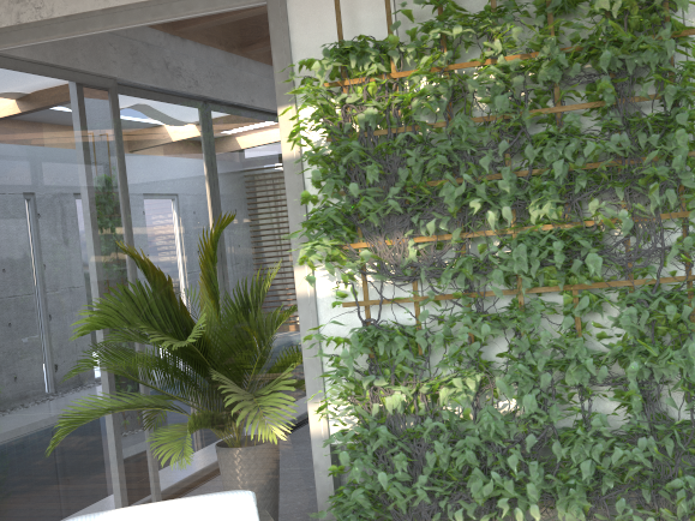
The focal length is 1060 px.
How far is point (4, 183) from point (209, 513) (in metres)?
2.03

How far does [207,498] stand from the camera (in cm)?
359

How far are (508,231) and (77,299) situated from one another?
197 centimetres

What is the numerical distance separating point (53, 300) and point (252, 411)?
3.47ft

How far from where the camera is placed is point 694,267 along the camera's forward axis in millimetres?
3885

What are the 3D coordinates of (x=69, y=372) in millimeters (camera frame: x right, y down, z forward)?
(-1246, 502, 4752)

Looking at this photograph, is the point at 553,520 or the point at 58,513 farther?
the point at 58,513

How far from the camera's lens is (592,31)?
3.95 metres

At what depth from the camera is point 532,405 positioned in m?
3.88

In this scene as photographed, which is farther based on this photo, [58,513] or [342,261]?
[58,513]

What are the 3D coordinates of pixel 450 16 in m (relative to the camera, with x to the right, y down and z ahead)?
(0.39, -0.92, 4.02)

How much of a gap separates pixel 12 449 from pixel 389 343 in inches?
76.6

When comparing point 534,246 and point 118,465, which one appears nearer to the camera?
point 534,246

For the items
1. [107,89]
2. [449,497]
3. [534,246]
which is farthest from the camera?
[107,89]

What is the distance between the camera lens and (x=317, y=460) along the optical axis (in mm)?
4363

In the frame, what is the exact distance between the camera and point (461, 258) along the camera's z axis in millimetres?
3921

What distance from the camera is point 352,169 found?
13.6ft

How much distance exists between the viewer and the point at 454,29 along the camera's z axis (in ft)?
12.7

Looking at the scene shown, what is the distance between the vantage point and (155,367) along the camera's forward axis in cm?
462

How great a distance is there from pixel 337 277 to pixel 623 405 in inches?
48.0

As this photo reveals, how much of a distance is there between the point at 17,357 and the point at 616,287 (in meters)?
2.68

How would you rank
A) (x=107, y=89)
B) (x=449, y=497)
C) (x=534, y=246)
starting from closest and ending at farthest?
(x=534, y=246) → (x=449, y=497) → (x=107, y=89)

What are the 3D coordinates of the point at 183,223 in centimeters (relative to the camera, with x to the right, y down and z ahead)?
(-70, -16, 454)
